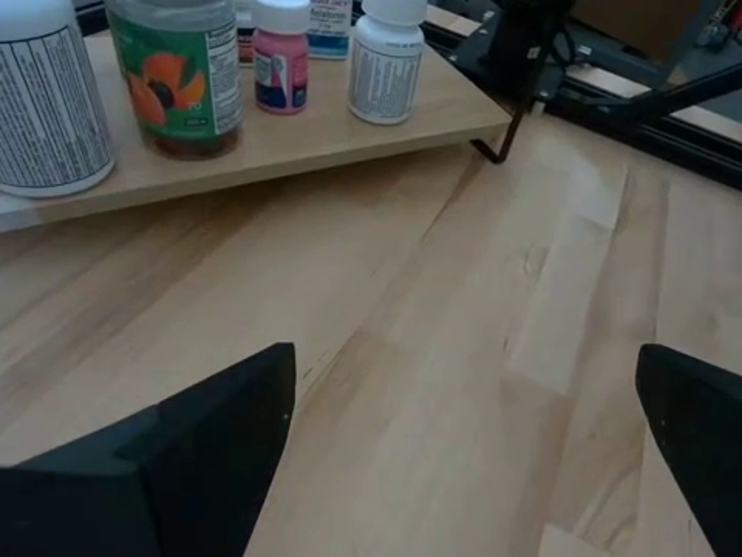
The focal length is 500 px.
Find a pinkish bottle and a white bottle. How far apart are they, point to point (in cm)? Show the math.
Pinkish bottle: pixel (283, 41), depth ≈ 33.2 cm
White bottle: pixel (387, 48), depth ≈ 35.0 cm
Difference across the image ≈ 6.8 cm
Depth difference = 35.0 − 33.2 = 1.8 cm
Distance = √(difference across the image² + depth difference²) = √(6.8² + 1.8²) = 7.0 cm
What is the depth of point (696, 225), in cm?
48.0
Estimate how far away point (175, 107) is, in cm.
28.1
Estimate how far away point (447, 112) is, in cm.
42.6
